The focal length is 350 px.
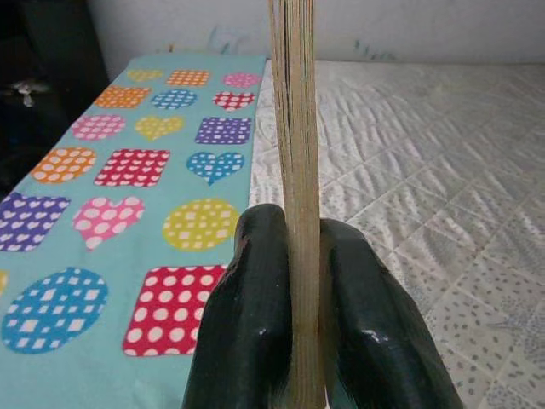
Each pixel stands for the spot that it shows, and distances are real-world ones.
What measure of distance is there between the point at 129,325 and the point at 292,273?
462 millimetres

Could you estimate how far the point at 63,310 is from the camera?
0.487 m

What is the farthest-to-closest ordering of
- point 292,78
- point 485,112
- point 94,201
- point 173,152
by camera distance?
point 485,112 > point 173,152 > point 94,201 > point 292,78

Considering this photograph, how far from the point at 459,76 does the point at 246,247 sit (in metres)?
1.418

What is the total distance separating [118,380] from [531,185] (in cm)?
83.3

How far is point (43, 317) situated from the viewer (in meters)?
0.479

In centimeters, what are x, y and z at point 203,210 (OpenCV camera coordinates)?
(-13.2, 1.2, 65.3)

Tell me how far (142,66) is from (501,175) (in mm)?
1130

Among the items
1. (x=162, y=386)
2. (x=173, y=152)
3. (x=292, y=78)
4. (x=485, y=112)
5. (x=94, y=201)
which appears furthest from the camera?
(x=485, y=112)

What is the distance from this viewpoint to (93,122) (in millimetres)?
901

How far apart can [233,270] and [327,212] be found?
0.588m

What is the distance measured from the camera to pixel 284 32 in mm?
76

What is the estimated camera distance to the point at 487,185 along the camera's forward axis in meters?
0.723

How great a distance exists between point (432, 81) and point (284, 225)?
131.0 cm

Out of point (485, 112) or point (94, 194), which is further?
point (485, 112)

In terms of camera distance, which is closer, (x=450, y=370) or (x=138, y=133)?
(x=450, y=370)

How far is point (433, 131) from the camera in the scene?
2.960 ft

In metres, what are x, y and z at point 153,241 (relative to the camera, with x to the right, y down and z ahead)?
(-0.205, 0.063, 0.592)

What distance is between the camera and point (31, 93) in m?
1.068

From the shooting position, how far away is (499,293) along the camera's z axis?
0.514 metres

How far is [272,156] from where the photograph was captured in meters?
0.802

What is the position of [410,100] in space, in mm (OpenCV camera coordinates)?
(415, -317, 1055)

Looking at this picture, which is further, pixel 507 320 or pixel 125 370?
pixel 507 320
